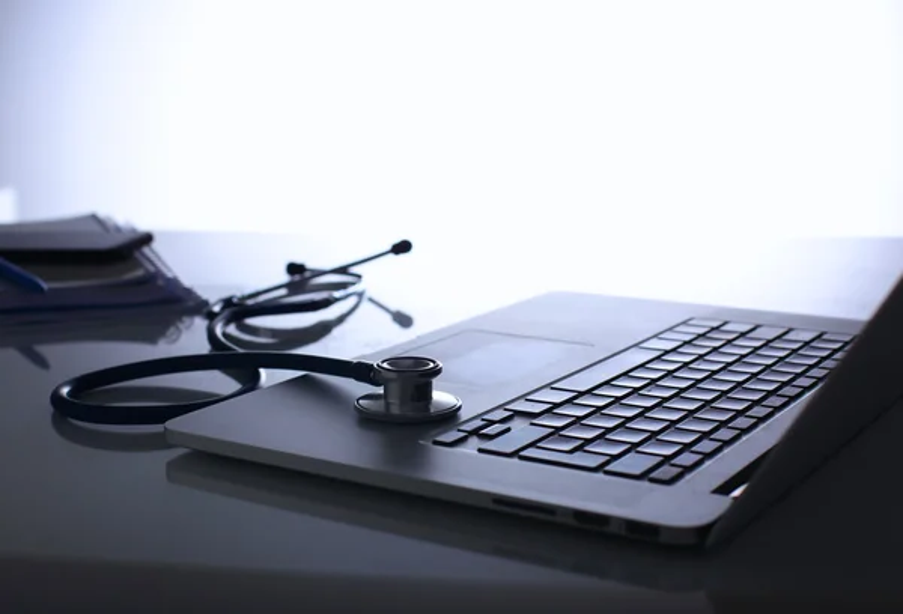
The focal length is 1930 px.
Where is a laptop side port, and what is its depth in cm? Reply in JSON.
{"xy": [524, 507], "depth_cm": 71.2}
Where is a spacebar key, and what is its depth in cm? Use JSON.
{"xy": [607, 369], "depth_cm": 90.5}
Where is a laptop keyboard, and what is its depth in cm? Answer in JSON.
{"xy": [661, 401], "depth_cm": 82.9}
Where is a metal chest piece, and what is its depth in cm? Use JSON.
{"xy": [408, 393], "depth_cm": 80.8}
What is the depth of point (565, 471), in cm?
73.2
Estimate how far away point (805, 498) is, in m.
0.734
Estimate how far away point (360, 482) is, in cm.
75.1
